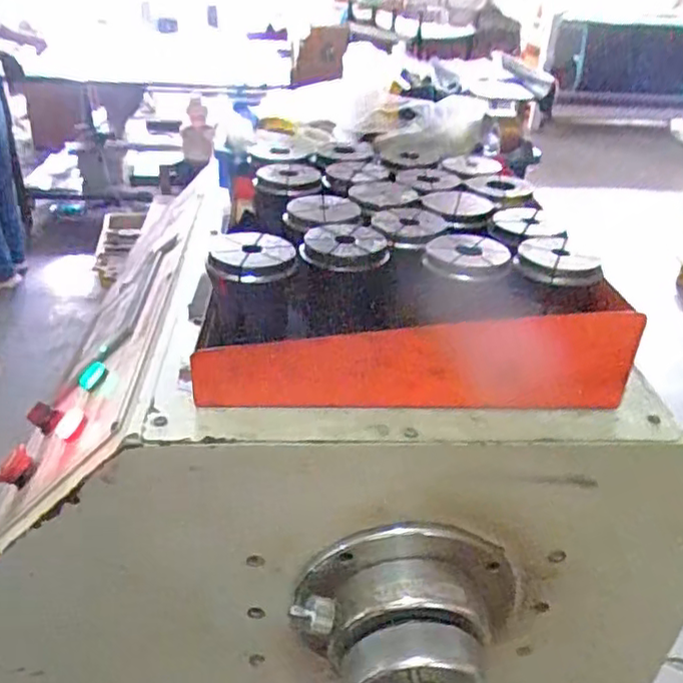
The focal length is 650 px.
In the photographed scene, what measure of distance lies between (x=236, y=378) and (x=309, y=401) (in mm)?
60

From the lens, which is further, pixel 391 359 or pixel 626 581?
pixel 626 581

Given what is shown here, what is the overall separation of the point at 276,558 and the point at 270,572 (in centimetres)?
1.8

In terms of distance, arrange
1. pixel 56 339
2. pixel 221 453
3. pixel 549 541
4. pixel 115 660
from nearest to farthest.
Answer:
pixel 221 453 → pixel 549 541 → pixel 115 660 → pixel 56 339

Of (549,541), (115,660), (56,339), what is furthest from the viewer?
(56,339)

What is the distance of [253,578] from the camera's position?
55.3 centimetres

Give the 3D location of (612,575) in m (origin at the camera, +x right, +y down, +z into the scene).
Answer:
(0.242, 0.209, 0.579)

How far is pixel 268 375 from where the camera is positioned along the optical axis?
49.5 cm

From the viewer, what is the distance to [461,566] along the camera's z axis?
0.55 metres

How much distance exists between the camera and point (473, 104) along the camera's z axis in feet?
2.78

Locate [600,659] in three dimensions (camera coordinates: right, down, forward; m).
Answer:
(0.259, 0.319, 0.649)

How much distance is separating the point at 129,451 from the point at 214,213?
1.843 feet

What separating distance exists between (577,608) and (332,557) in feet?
0.80

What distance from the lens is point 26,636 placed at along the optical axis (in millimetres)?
583

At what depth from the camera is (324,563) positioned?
21.19 inches

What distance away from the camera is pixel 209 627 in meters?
0.59

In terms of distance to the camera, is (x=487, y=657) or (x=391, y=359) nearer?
(x=391, y=359)

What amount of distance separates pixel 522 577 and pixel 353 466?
197 millimetres

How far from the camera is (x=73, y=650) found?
0.60m

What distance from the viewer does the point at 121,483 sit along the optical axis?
1.613 ft

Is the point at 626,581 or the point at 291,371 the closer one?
the point at 291,371

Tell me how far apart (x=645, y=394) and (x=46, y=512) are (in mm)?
480

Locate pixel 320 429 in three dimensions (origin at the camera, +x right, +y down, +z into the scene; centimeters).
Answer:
(-1.5, 6.6, 48.9)
